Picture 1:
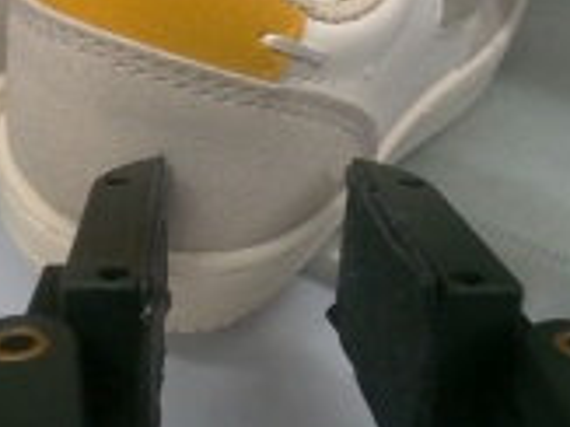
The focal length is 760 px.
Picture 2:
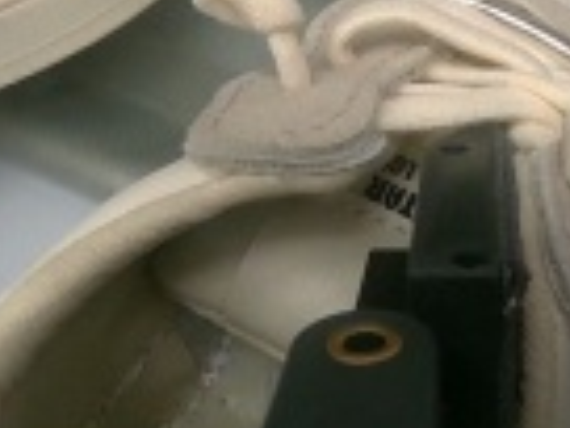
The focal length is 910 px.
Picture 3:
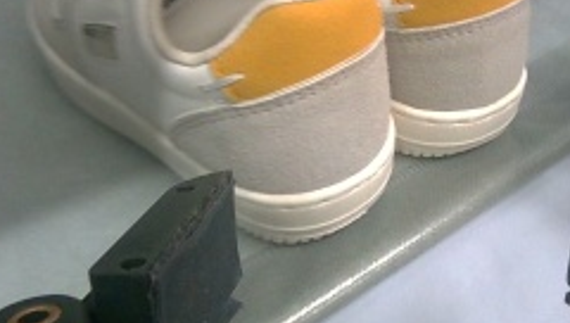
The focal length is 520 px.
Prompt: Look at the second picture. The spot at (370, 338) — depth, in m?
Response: The spot at (370, 338) lies at roughly 0.074 metres from the camera.

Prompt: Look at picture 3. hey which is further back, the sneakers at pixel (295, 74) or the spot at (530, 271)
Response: Of the sneakers at pixel (295, 74) and the spot at (530, 271), the camera is farther from the spot at (530, 271).

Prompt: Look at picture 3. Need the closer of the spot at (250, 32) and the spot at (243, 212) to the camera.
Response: In the depth comparison of the spot at (250, 32) and the spot at (243, 212), the closer one is the spot at (250, 32).

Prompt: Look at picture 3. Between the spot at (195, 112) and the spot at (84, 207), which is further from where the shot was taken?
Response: Checking the spot at (84, 207) against the spot at (195, 112), the farther from the camera turns out to be the spot at (84, 207).

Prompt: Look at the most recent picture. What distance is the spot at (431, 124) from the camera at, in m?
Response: By my estimate, the spot at (431, 124) is 0.162 metres from the camera.

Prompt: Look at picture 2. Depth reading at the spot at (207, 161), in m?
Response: The camera sees the spot at (207, 161) at a depth of 0.113 metres.

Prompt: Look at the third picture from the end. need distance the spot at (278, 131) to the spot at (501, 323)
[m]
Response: Straight-line distance, the spot at (278, 131) to the spot at (501, 323): 0.046 metres.

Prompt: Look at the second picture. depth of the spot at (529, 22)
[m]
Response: The distance from the camera to the spot at (529, 22) comes out to 0.131 metres.

